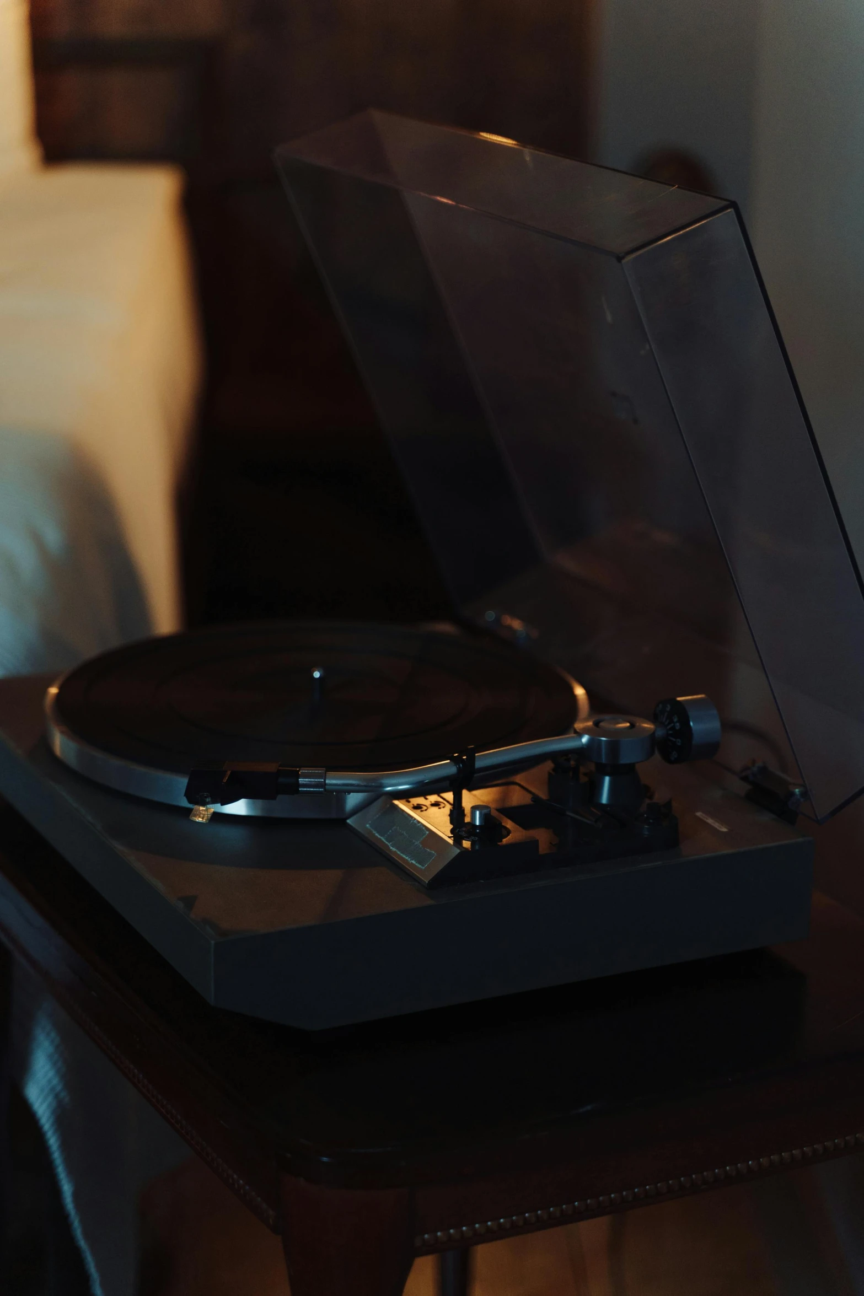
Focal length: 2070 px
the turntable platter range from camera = 1.25 m
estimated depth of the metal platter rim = 1.09 m
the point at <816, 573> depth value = 1.09 m
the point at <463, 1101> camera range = 0.98 m
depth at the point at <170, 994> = 1.08 m
